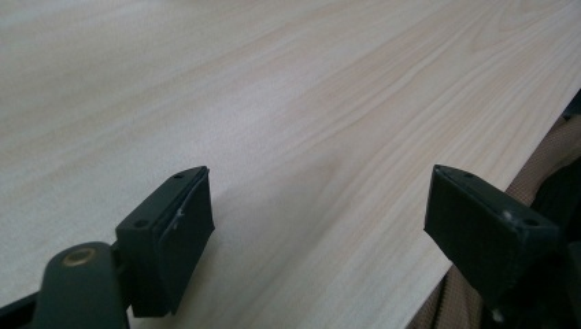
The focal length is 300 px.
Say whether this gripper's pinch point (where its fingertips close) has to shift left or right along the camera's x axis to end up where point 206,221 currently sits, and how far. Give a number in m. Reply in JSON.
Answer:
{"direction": "left", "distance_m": 0.035}

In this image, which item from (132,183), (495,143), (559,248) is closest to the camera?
(559,248)

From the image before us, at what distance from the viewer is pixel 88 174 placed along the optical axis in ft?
0.366

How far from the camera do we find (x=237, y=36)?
15.1 cm

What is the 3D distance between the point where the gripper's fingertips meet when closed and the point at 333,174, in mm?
28

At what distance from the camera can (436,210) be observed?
0.300 feet

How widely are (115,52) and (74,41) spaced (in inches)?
0.65

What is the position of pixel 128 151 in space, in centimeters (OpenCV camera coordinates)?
(-6.5, -0.5, 11.8)

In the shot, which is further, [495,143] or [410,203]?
[495,143]

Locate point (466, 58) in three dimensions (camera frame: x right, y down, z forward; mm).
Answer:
(116, -70, 195)

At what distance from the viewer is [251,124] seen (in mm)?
137

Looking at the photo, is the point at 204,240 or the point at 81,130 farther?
the point at 81,130

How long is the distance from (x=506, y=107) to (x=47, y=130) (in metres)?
0.245

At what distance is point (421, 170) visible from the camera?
0.505 ft

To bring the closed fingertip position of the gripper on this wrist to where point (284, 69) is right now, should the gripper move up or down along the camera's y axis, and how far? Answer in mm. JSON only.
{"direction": "up", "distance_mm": 56}

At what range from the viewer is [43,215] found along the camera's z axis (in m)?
0.103

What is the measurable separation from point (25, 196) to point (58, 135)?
25mm

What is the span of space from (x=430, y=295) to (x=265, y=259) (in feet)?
0.273

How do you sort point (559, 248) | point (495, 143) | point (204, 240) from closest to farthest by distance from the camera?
point (559, 248) → point (204, 240) → point (495, 143)

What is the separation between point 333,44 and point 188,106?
0.089 metres

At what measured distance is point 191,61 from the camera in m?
0.139

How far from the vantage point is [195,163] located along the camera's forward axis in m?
0.124

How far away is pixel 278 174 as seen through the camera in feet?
0.434

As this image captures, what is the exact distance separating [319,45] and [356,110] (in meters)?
0.042

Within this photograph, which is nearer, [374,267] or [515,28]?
[374,267]

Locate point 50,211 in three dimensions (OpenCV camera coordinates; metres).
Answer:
(-0.085, 0.017, 0.104)

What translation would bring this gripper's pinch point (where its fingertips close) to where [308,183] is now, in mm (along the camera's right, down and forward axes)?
(-1, 1, 21)
